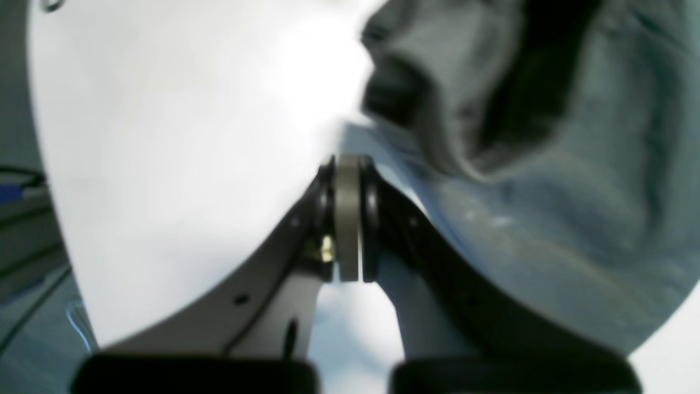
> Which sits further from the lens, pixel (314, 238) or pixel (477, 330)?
pixel (314, 238)
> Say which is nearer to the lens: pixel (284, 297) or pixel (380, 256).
pixel (284, 297)
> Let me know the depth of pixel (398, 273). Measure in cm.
8.1 cm
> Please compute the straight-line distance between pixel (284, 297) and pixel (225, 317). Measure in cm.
1.4 cm
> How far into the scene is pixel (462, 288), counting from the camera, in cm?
6.1 cm
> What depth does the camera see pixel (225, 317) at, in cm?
5.3 cm
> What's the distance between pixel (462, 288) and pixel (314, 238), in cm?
4.1 cm
